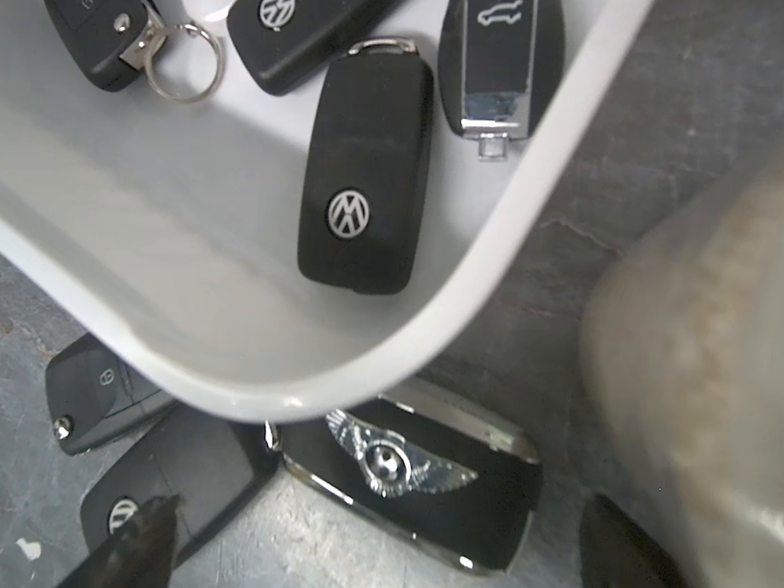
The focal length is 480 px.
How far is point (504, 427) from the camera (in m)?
0.12
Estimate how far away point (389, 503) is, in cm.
11.7
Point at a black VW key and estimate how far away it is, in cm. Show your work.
Pixel: (371, 125)
Edges: (351, 288), (383, 38)
Span in pixels = √((383 - 351)² + (288 - 38)²) = 252 px
Real span ≈ 6.7 cm
Depth = focal length · real span / span in pixels = 480 · 6.7 / 252 = 12.8 cm
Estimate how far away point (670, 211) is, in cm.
12.0
